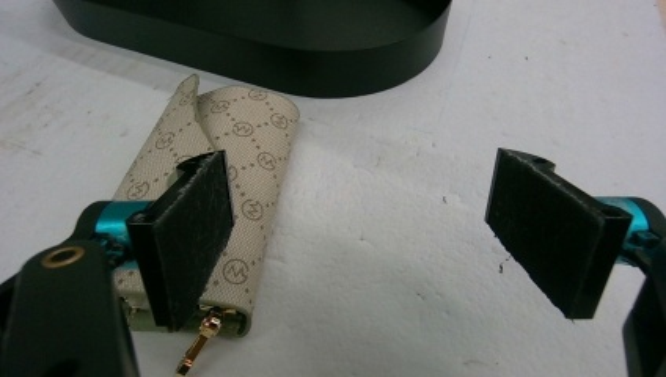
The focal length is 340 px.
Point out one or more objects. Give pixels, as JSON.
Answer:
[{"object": "pouch", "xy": [236, 181]}]

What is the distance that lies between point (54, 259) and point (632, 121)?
0.245 meters

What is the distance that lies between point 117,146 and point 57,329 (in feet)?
0.492

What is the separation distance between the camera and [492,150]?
170mm

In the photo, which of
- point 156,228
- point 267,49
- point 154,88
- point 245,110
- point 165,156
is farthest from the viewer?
point 154,88

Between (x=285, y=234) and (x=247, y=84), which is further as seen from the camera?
(x=247, y=84)

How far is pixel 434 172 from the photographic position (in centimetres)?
16.3

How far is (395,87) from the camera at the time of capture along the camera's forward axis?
0.653 ft

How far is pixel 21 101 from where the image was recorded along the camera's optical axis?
0.643 ft

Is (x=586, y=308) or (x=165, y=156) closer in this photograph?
(x=586, y=308)

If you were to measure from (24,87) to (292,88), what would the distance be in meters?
0.163

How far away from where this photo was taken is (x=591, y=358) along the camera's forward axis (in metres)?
0.115

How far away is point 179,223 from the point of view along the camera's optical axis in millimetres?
74

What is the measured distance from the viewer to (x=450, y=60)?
21.4 centimetres

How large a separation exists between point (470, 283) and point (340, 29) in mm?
186

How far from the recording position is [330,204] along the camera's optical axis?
153 mm

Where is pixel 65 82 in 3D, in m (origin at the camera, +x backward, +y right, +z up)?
(-0.205, -0.162, 0.064)

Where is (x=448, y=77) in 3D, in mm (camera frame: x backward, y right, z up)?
(-204, 69, 66)
